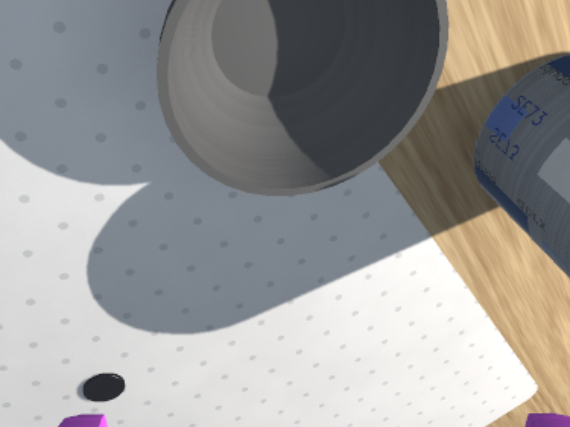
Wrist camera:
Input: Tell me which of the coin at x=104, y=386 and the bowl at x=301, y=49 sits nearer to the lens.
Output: The bowl.
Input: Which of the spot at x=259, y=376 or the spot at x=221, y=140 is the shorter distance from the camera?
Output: The spot at x=221, y=140.
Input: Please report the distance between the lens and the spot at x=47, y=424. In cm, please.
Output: 28.5 centimetres.
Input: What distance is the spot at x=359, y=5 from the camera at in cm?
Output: 19.4 centimetres.
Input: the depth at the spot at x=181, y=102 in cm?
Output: 17.9 centimetres.
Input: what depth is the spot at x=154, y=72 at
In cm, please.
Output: 19.4 centimetres.
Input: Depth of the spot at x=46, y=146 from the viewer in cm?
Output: 19.9 centimetres.
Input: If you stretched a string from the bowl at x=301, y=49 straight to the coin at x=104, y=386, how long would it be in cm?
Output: 18.0 centimetres.
